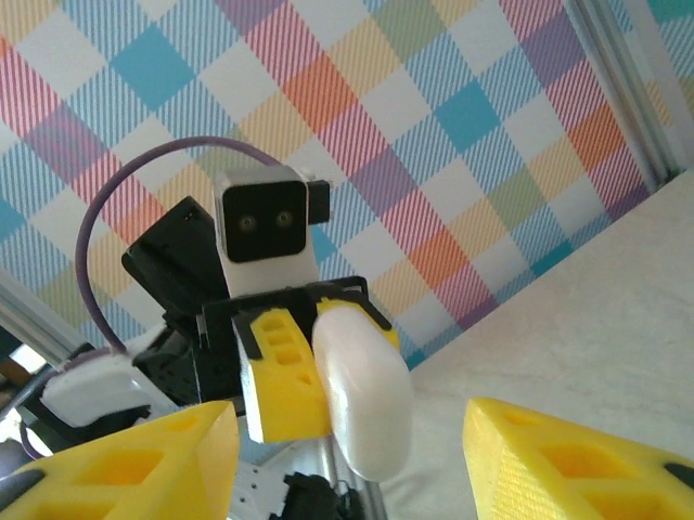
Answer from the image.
1. Pick the nearer of the spot at (622, 362) and the spot at (380, 286).
The spot at (622, 362)
2. Estimate the distance between the camera and the spot at (553, 431). (Unit: mm)
73 mm
3. Would the spot at (73, 446) be farther from the viewpoint than the spot at (33, 109)?
No
4. What's the range from the camera to the spot at (575, 324) (mm)?
613 mm
5. Along the viewing direction, how far away is the spot at (115, 44) (mm)?
600 mm
6. What's the straight distance from the spot at (73, 446) over to the spot at (575, 324) (mm)?
642 mm
